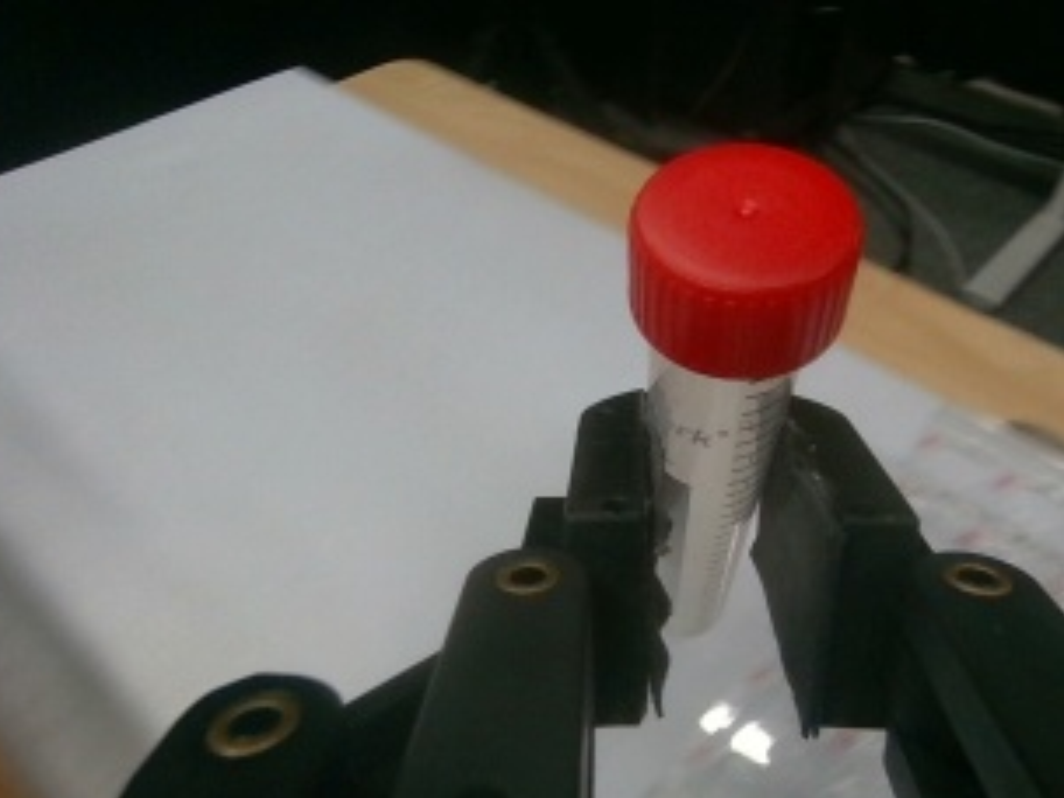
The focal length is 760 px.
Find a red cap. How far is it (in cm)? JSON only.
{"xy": [743, 222], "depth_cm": 5.7}
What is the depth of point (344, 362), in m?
0.35
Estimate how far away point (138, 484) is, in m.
0.30
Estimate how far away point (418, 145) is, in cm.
48.7
